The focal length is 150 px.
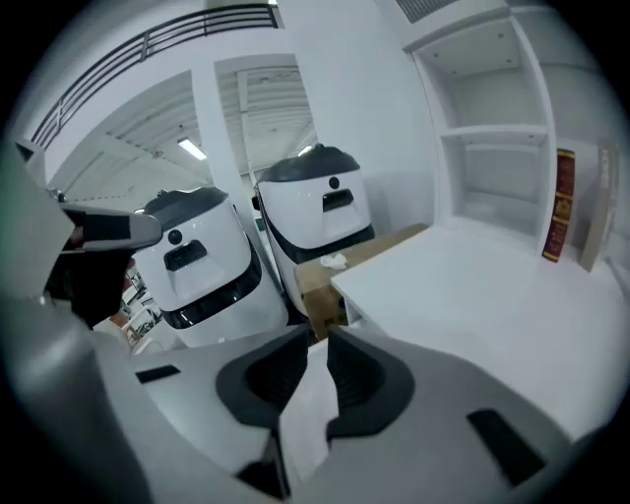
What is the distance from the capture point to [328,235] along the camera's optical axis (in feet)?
2.207

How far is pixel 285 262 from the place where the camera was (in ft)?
2.530

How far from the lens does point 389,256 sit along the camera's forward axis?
302 mm

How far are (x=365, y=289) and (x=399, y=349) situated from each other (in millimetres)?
175

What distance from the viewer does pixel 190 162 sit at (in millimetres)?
2944

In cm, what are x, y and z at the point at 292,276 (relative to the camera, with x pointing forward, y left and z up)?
(78.9, 13.0, -13.2)

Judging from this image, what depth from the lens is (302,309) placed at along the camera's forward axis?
0.880 metres

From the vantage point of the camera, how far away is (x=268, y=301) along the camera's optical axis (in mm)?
741

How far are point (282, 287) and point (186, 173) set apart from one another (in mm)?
5010

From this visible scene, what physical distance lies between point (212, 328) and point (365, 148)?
1292 mm

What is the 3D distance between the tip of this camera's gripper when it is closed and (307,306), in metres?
0.334

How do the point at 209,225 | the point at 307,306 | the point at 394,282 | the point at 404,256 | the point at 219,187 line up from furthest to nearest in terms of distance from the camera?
the point at 219,187 > the point at 209,225 > the point at 307,306 > the point at 404,256 > the point at 394,282

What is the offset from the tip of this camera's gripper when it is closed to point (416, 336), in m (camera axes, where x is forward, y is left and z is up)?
(0.037, -0.125, -0.047)

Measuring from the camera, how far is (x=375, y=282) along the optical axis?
24.5 centimetres

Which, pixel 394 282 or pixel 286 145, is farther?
pixel 286 145

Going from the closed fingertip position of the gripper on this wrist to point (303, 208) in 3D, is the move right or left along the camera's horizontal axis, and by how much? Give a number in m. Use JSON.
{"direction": "left", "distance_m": 0.049}

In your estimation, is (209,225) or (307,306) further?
(209,225)

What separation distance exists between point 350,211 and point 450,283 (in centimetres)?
58.1

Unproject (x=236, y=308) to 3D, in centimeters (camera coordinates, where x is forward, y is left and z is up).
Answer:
(60.3, 36.4, -25.8)

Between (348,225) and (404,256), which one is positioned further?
(348,225)

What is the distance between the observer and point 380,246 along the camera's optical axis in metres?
0.518

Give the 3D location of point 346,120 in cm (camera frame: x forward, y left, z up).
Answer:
(81.9, -20.6, 90.3)

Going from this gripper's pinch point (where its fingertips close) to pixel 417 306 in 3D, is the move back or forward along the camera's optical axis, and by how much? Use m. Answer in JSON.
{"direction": "forward", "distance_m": 0.072}

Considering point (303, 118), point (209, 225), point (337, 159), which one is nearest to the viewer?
point (209, 225)

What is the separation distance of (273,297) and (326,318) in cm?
43.1

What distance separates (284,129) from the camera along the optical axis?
3.269 meters

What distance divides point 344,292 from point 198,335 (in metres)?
0.712
